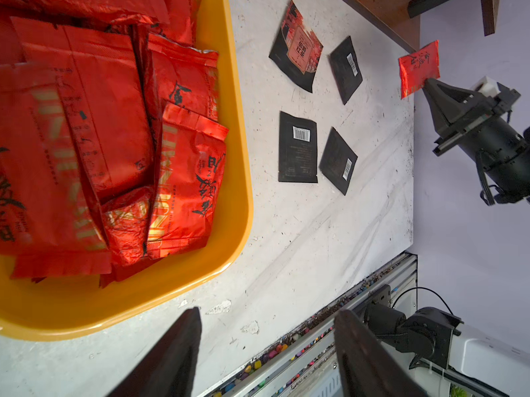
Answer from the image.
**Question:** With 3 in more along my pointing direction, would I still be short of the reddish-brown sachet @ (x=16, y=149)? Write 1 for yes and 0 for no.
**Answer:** 0

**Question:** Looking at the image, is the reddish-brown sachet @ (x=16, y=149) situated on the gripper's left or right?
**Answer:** left

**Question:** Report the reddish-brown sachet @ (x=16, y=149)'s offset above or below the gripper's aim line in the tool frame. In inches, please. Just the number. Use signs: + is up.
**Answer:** +2.2

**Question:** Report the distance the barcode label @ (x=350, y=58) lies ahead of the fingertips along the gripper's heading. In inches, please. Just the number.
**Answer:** 15.7

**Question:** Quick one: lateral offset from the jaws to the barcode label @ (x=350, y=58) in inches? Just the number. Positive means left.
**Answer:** -5.6

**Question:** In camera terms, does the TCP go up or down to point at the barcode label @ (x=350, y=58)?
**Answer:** up

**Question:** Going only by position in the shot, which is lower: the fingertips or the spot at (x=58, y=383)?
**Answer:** the spot at (x=58, y=383)

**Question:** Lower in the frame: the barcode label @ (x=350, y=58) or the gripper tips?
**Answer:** the gripper tips

